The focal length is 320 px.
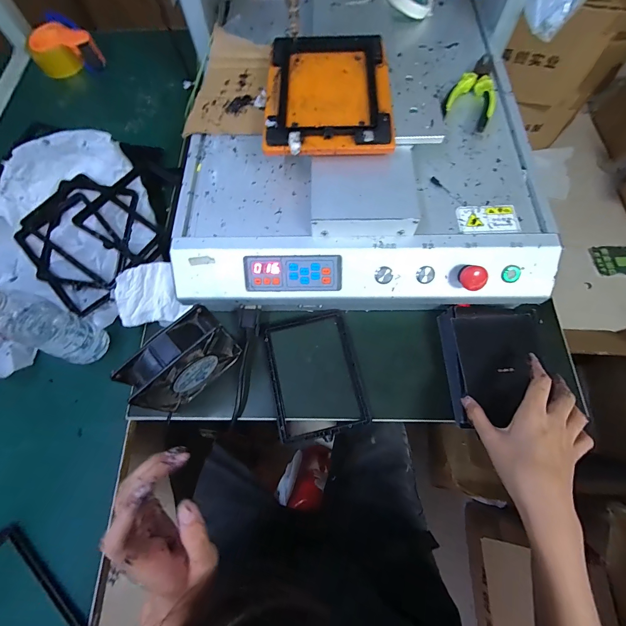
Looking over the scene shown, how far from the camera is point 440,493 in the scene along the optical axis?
1258 millimetres

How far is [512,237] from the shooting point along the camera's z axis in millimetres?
370

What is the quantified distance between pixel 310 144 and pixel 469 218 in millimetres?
208

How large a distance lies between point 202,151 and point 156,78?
40.0cm

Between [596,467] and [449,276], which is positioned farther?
[596,467]

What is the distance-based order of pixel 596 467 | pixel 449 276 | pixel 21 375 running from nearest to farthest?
1. pixel 449 276
2. pixel 21 375
3. pixel 596 467

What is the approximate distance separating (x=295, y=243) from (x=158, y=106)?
55.0 cm

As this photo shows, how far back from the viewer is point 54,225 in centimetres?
49.0

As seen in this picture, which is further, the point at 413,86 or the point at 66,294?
the point at 66,294

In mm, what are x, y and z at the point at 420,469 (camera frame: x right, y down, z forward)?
(362, 523, 1069)

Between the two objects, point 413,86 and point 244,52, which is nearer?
point 413,86

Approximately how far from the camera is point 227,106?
17.79 inches

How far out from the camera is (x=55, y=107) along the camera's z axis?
692 mm

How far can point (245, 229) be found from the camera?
388 mm

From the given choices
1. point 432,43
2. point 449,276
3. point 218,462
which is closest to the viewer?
point 449,276

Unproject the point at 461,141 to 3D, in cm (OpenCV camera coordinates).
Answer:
(20.0, -23.2, 43.0)

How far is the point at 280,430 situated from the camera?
0.406 metres

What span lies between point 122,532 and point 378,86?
49.8 centimetres

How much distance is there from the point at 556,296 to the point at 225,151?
5.213 ft

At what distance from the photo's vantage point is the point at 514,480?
294 millimetres

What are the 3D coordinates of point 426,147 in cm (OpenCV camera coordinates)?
(15.1, -21.9, 42.3)

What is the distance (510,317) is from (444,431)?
539 mm

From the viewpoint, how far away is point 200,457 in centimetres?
59.6
